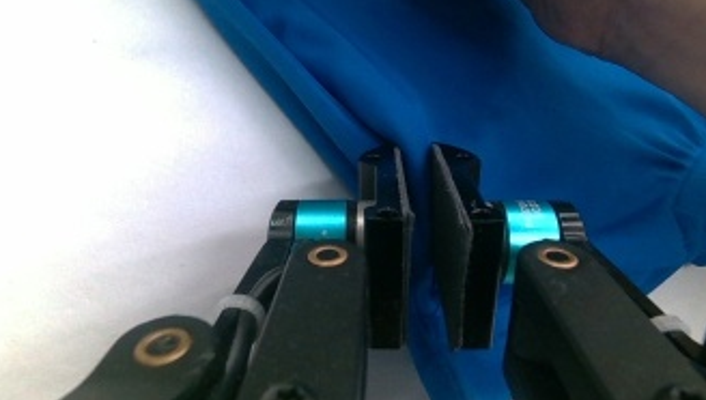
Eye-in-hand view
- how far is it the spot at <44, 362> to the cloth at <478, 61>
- about 5in
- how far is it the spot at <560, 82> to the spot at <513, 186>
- about 2in
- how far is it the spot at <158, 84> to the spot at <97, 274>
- about 2in
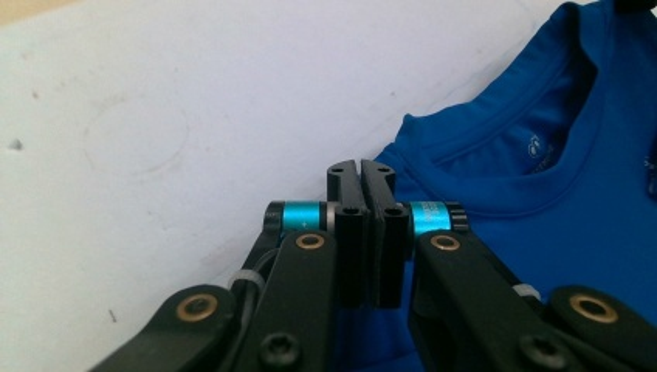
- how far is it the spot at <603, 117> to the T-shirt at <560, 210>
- about 3in
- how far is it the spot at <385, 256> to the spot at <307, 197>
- about 3in
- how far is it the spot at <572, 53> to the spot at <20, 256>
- about 11in
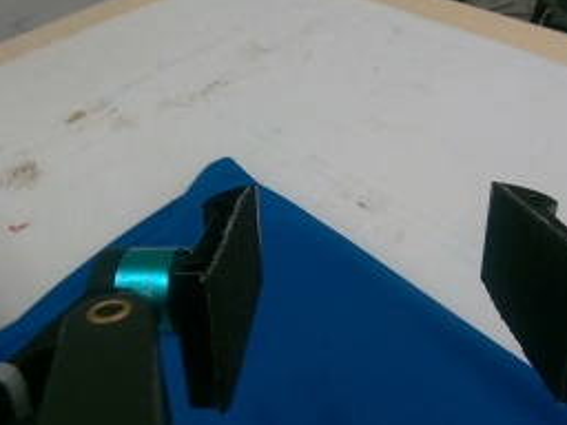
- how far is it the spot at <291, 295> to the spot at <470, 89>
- about 8in
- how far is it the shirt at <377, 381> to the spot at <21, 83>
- about 16in
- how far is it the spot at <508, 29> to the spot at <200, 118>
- about 11in
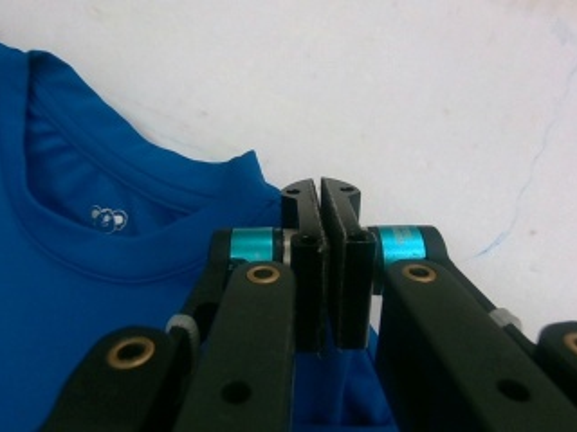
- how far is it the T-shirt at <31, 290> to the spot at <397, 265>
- about 6in
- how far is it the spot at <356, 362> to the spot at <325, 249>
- about 2in
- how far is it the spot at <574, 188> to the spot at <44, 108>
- about 10in
